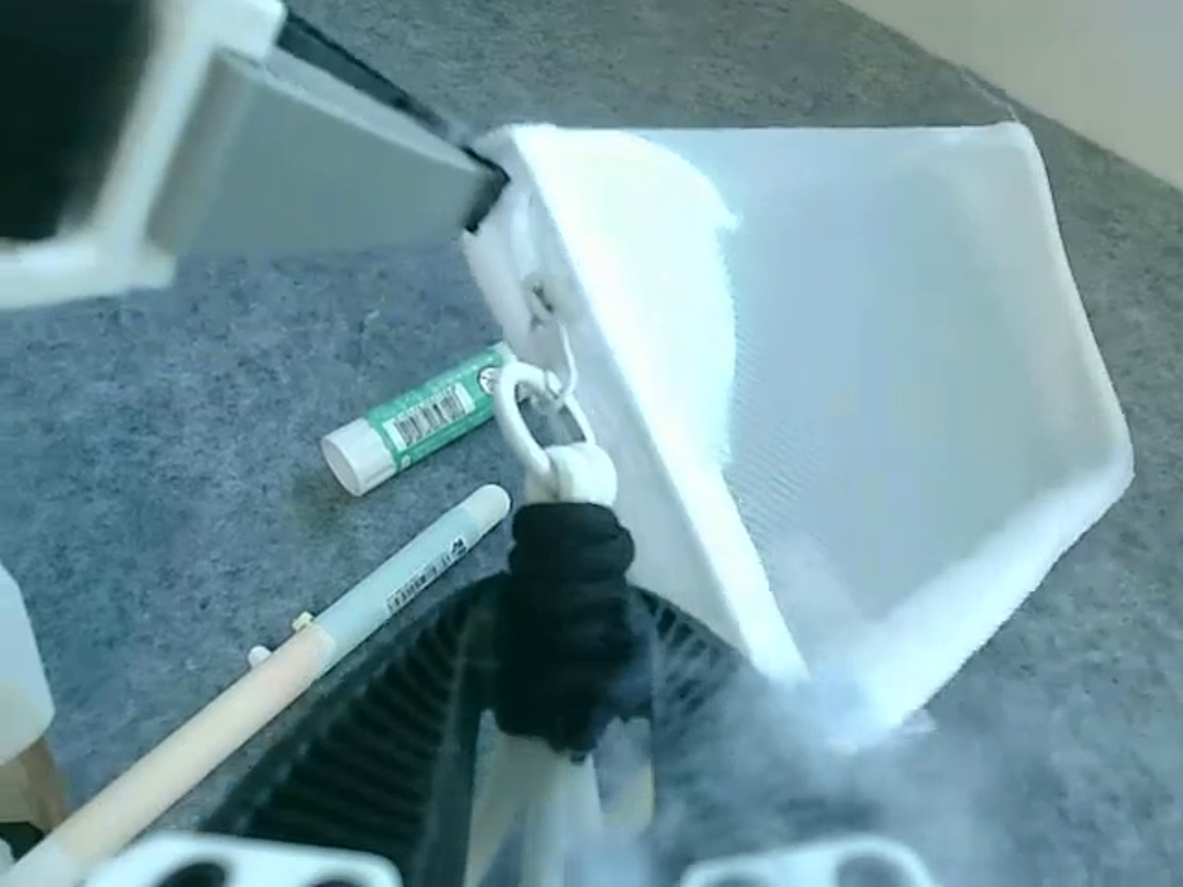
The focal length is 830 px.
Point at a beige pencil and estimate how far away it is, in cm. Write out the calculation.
Pixel: (165, 758)
Endpoints: (246, 670), (280, 710)
Span in pixels = sqrt((280 - 246)**2 + (710 - 670)**2) = 52 px
True span ~ 1.2 cm
Depth = focal length * true span / span in pixels = 830 * 1.2 / 52 = 19.2 cm
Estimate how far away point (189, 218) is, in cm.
10.6
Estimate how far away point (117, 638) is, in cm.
21.1
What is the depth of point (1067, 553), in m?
0.265
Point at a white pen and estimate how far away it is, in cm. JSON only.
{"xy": [398, 571], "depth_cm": 22.7}
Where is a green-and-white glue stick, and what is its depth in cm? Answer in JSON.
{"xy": [427, 422], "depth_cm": 25.6}
